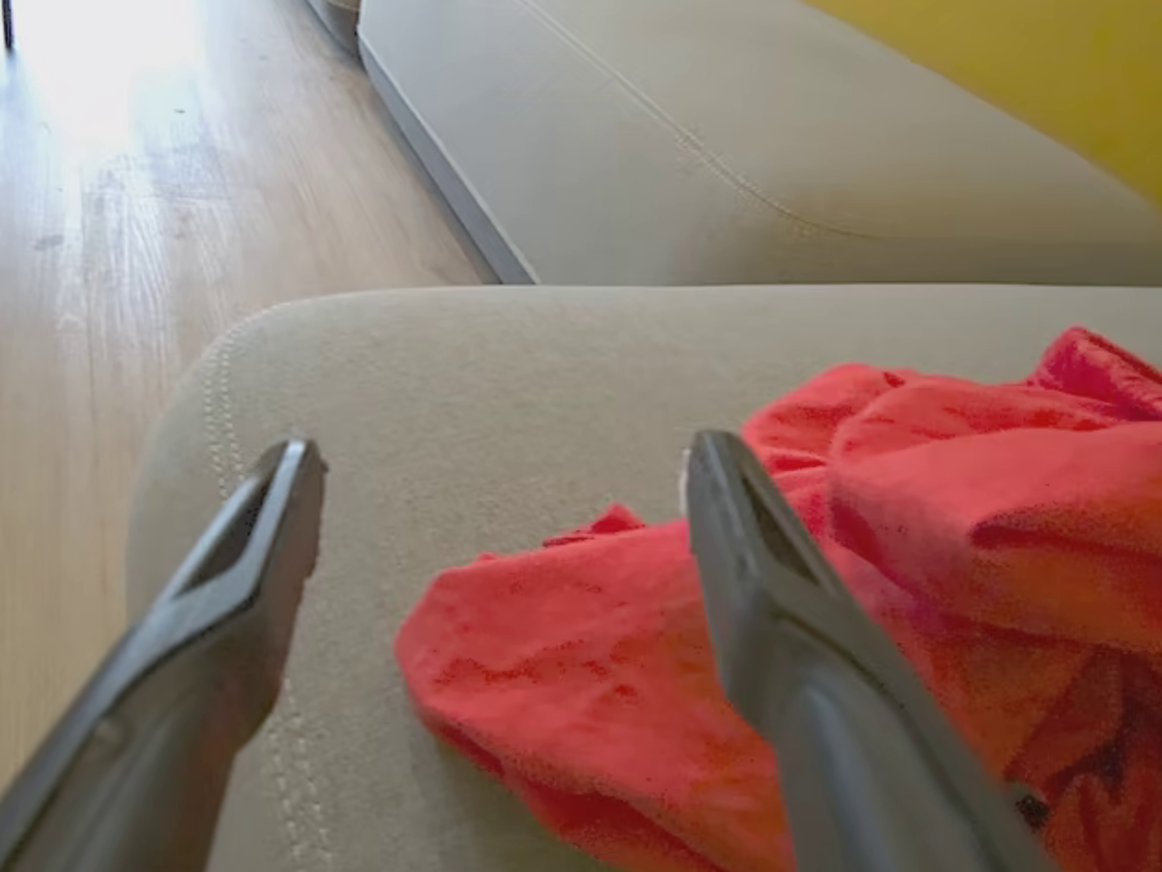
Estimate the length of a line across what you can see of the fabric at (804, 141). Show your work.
Real size ≈ 96.6 cm
Endpoints: (373, 67), (1145, 201)
Size in pixels = √((1145 - 373)² + (201 - 67)²) = 784 px
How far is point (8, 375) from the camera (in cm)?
82.1
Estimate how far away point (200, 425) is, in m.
0.36
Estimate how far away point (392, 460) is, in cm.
32.0
